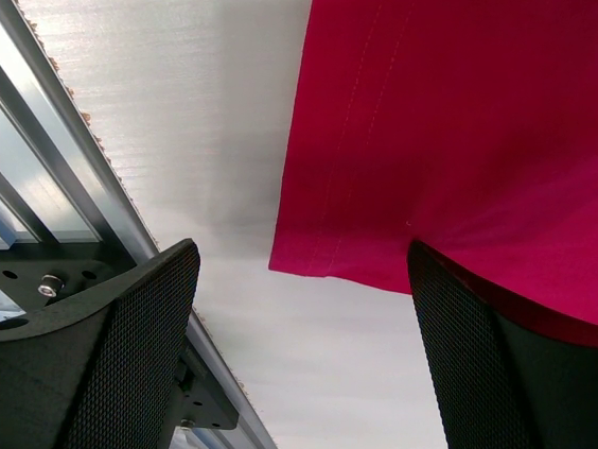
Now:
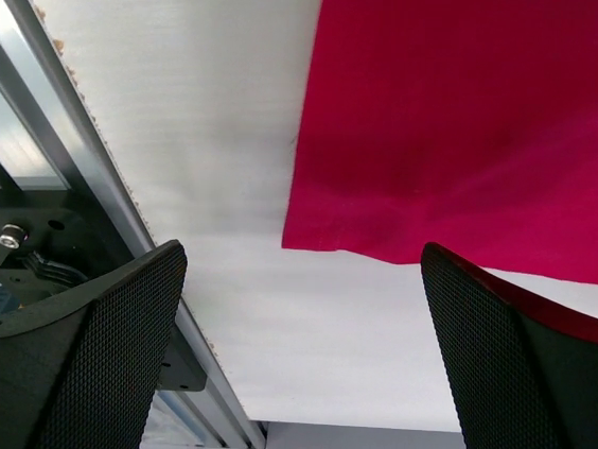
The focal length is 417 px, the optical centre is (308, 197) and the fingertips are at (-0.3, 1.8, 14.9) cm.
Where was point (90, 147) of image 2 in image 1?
[110, 191]
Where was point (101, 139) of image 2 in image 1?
[118, 181]
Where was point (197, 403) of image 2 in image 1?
[233, 442]
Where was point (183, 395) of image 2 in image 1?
[219, 433]
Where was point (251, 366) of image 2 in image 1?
[281, 406]
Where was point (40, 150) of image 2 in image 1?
[70, 202]
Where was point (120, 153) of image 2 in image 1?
[137, 195]
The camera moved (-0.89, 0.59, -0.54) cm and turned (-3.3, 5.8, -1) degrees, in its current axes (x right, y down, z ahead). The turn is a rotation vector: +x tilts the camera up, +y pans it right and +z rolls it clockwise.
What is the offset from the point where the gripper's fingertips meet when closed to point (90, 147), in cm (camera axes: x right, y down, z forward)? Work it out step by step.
In image 1: (110, 191)
Lens distortion: small
Corrected for the turn = (110, 191) rotated by (3.3, -5.8, 1) degrees = (55, 162)
Disparity in x = 55 - 90 = -35 px
Pixels from centre = 55 - 308 = -253 px
Depth = (focal length × move right - pixels from centre × move ahead) / disparity = (417 × (-0.89) - (-253) × (-0.54)) / (-35) = (-371.13 - 136.62) / (-35) = -507.75 / (-35) = 14.5 cm
Right of the camera = (x - centre x) × depth / focal length = (90 - 308) × 14.5 / 417 = -7.6 cm
Down from the camera = (y - centre y) × depth / focal length = (147 - 197) × 14.5 / 417 = -1.7 cm
Offset = (right, down, depth) - fingertips = (-7.6, -1.7, 14.5) - (-0.3, 1.8, 14.9) = (-7.3, -3.5, -0.4) cm
Between the fingers? no
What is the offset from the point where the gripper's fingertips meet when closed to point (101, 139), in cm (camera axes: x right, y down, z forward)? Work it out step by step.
In image 1: (118, 181)
Lens distortion: small
Corrected for the turn = (118, 181) rotated by (3.3, -5.8, 1) degrees = (64, 151)
Disparity in x = 64 - 101 = -37 px
Pixels from centre = 64 - 308 = -244 px
Depth = (focal length × move right - pixels from centre × move ahead) / disparity = (417 × (-0.89) - (-244) × (-0.54)) / (-37) = (-371.13 - 131.76) / (-37) = -502.89 / (-37) = 13.6 cm
Right of the camera = (x - centre x) × depth / focal length = (101 - 308) × 13.6 / 417 = -6.8 cm
Down from the camera = (y - centre y) × depth / focal length = (139 - 197) × 13.6 / 417 = -1.9 cm
Offset = (right, down, depth) - fingertips = (-6.8, -1.9, 13.6) - (-0.3, 1.8, 14.9) = (-6.5, -3.7, -1.3) cm
Between the fingers? no
